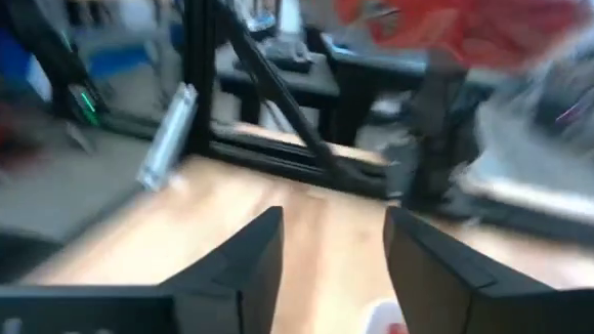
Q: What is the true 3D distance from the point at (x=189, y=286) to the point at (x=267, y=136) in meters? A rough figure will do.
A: 0.57
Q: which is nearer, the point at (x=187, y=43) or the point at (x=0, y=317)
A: point at (x=0, y=317)
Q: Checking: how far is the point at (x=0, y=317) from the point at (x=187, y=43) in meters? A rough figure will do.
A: 0.49
